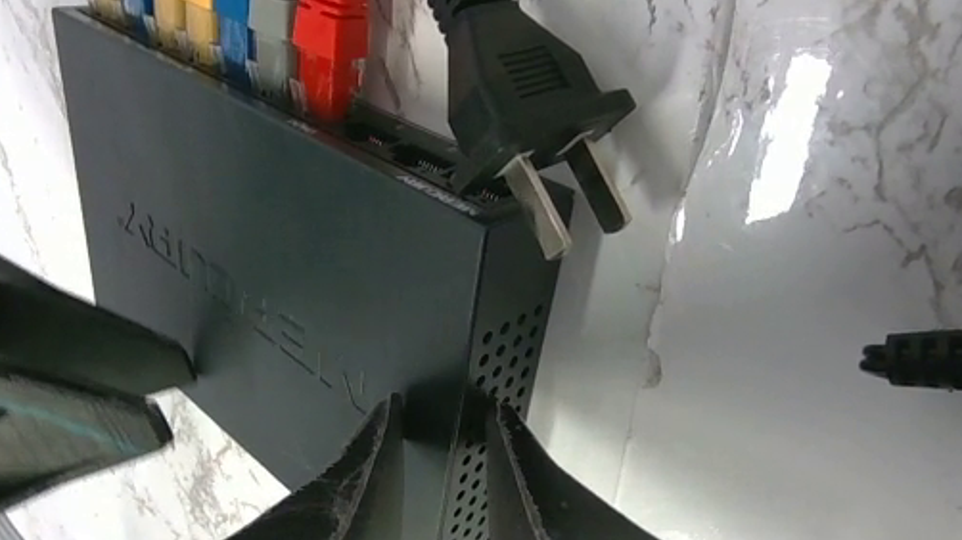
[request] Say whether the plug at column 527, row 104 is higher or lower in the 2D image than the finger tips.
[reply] Higher
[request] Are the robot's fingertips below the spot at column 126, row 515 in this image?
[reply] No
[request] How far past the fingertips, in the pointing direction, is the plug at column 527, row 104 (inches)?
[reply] 0.6 in
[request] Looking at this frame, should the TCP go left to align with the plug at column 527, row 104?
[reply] No
